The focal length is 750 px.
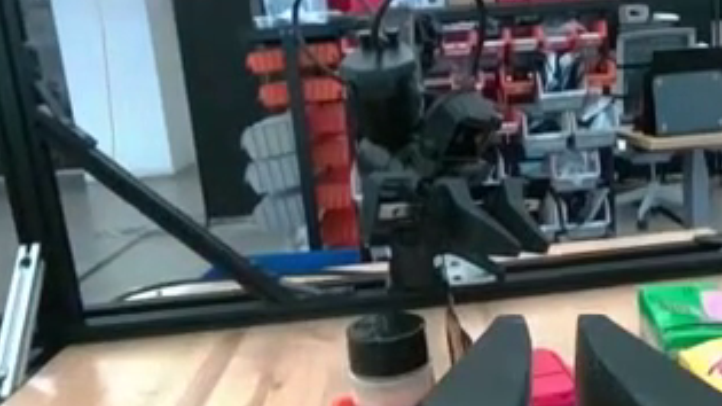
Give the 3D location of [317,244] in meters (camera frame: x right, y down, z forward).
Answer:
(-0.155, 0.160, 2.913)

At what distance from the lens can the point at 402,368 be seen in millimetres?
396

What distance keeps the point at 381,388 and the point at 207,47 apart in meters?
3.988

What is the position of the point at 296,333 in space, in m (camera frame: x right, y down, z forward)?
(-0.060, 0.128, 0.743)

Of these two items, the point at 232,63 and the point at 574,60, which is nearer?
the point at 574,60

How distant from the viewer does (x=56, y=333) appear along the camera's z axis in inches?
31.08

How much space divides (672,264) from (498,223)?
27.3cm

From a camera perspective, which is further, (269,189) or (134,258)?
(134,258)

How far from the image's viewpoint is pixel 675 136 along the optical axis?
2.190 m

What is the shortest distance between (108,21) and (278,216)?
286.8 centimetres

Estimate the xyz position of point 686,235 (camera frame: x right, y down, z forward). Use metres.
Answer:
(0.392, 0.039, 0.848)

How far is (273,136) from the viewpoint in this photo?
299.0 cm

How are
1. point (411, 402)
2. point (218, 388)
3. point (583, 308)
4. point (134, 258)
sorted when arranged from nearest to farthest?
point (411, 402) → point (218, 388) → point (583, 308) → point (134, 258)

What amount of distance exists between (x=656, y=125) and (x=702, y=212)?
0.590 metres

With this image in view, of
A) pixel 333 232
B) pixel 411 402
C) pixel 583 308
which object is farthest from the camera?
pixel 333 232

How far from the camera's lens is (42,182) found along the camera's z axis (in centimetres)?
76.1

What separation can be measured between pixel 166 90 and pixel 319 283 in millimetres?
4727

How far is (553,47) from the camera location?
2218 millimetres

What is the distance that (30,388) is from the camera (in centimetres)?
70.0

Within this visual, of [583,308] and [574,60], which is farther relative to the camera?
[574,60]

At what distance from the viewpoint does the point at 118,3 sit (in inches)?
206.34

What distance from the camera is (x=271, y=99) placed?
9.907 feet

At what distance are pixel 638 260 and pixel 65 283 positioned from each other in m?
0.589
